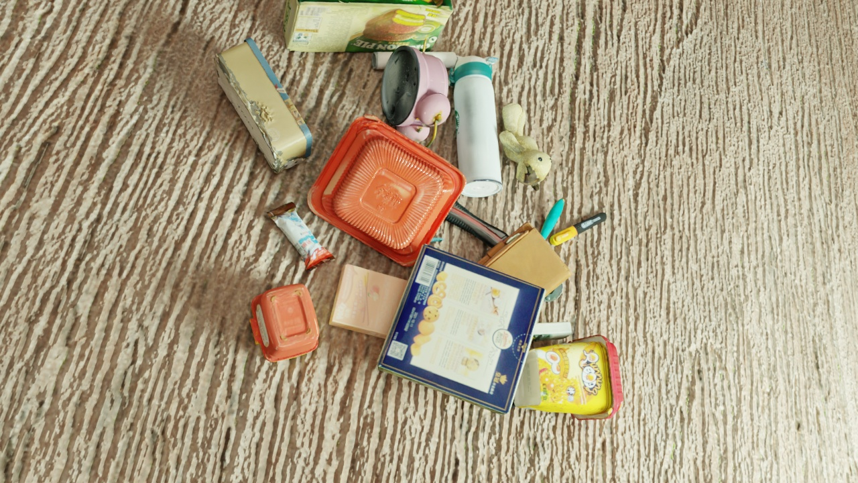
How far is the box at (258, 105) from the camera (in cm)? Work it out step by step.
Edge pixels: (229, 48), (298, 162)
Actual size ~ 18.5 cm
Size in pixels = sqrt((298 - 229)**2 + (162 - 48)**2) = 133 px
Focal length ~ 620 px
Depth = focal length * actual size / size in pixels = 620 * 18.5 / 133 = 86.2 cm
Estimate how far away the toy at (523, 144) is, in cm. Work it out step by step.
Edge pixels: (503, 106), (540, 182)
Actual size ~ 13.4 cm
Size in pixels = sqrt((540 - 503)**2 + (182 - 106)**2) = 85 px
Depth = focal length * actual size / size in pixels = 620 * 13.4 / 85 = 97.7 cm
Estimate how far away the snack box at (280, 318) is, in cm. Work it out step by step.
Edge pixels: (276, 287), (293, 358)
Actual size ~ 9.3 cm
Size in pixels = sqrt((293 - 276)**2 + (358 - 287)**2) = 73 px
Depth = focal length * actual size / size in pixels = 620 * 9.3 / 73 = 79.0 cm
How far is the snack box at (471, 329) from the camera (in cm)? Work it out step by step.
Edge pixels: (400, 301), (529, 348)
Actual size ~ 18.5 cm
Size in pixels = sqrt((529 - 400)**2 + (348 - 301)**2) = 137 px
Depth = focal length * actual size / size in pixels = 620 * 18.5 / 137 = 83.7 cm
